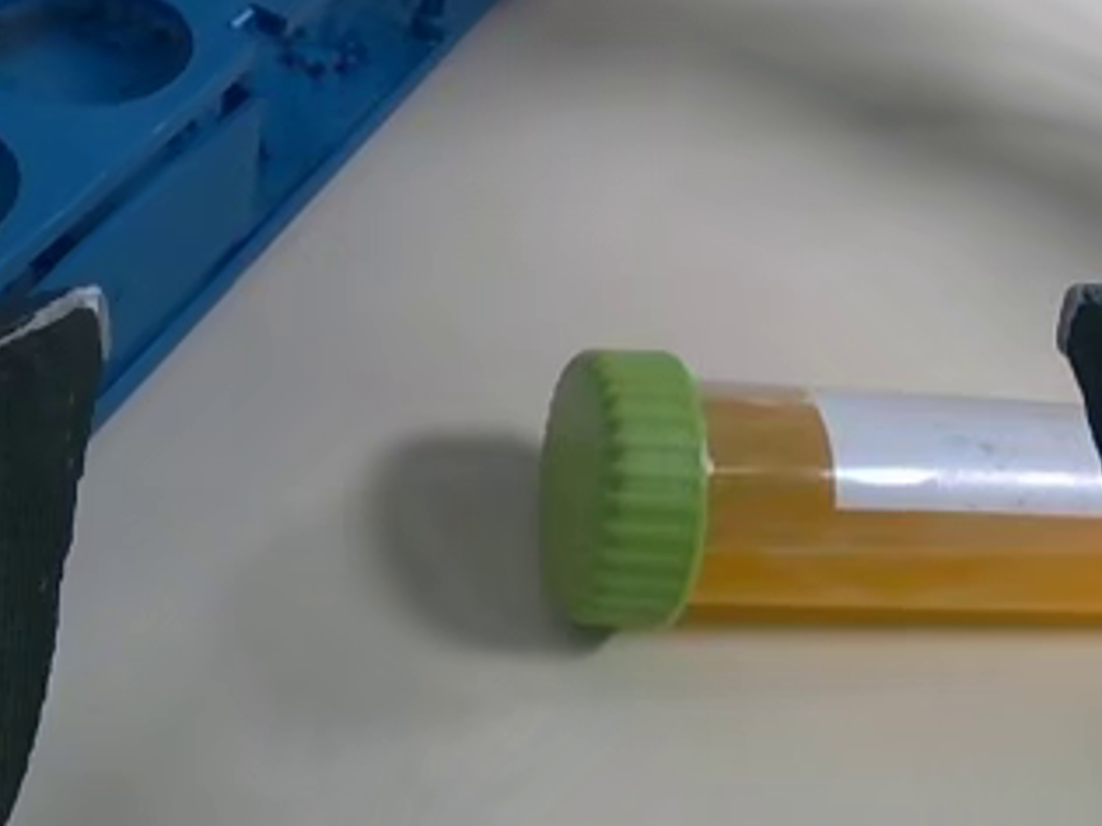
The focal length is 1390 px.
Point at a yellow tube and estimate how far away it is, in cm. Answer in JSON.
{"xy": [879, 498], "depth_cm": 17.6}
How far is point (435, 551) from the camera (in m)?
0.181
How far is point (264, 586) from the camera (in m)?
0.173
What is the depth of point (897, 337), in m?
0.226
